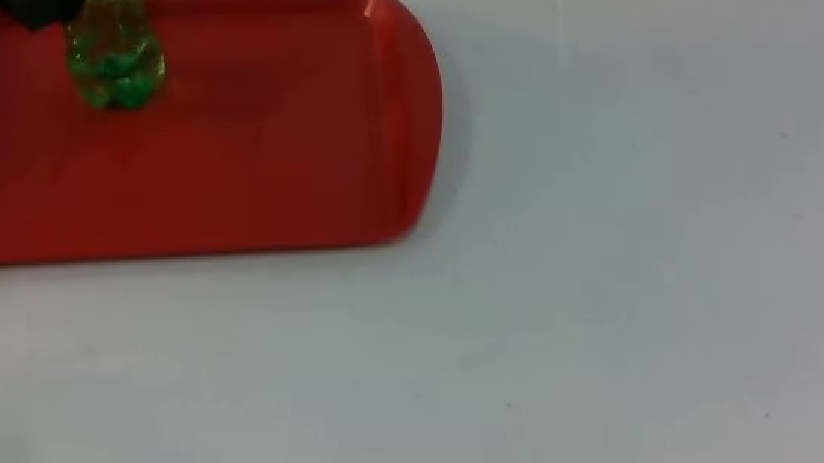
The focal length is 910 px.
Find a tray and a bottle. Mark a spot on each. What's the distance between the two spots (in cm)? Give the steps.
Tray: at (293, 125), depth ~ 60.0 cm
Bottle: at (116, 60), depth ~ 58.9 cm
Offset in the image plane ~ 11.9 cm
Depth offset = 60.0 - 58.9 = 1.1 cm
Total distance = sqrt(offset in the image plane**2 + depth offset**2) = sqrt(11.9**2 + 1.1**2) = 12.0 cm
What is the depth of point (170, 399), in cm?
46.8
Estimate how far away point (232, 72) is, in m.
0.638
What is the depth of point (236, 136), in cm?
59.5
